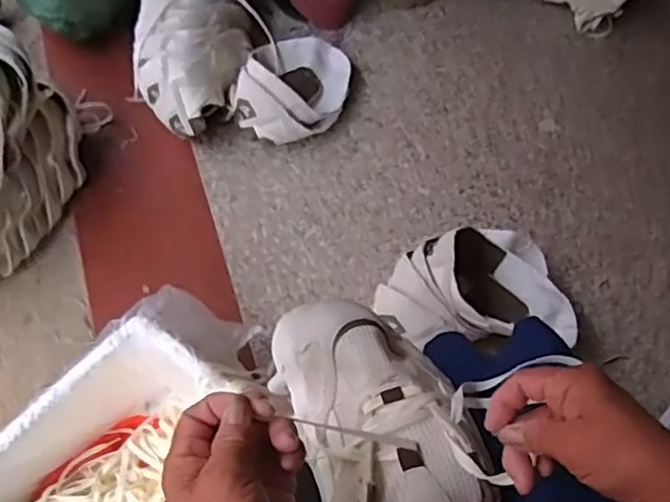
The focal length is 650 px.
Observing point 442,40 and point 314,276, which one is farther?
point 442,40

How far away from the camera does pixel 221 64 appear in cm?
120.5

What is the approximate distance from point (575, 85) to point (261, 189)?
63.2 cm

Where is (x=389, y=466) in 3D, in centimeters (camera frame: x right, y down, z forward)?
(3.8, 14.8, 42.4)

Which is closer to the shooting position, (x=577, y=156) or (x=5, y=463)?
(x=5, y=463)

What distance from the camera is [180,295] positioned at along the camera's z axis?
0.867 m

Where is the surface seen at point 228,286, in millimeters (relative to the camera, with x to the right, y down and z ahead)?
(-162, 61, 1033)

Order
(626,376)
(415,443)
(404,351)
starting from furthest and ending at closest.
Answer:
1. (626,376)
2. (404,351)
3. (415,443)

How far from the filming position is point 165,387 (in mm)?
881

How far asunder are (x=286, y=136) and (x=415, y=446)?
81.1 centimetres

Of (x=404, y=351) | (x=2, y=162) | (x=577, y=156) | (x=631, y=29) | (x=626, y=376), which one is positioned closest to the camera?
(x=404, y=351)

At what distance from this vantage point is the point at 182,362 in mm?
785

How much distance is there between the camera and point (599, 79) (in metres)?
1.277

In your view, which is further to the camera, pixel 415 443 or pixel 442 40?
pixel 442 40

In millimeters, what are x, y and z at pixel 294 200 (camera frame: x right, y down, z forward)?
(-64, -78, 1133)

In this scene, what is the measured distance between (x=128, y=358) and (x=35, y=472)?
0.178 m

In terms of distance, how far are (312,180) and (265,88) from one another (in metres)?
0.165

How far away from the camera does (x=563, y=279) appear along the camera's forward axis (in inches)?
40.29

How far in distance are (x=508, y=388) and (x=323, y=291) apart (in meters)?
0.664

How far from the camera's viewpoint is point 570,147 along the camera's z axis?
3.872 feet

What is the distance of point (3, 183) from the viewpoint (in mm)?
1031

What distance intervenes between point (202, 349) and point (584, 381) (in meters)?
0.598

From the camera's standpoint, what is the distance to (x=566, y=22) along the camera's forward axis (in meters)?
1.357
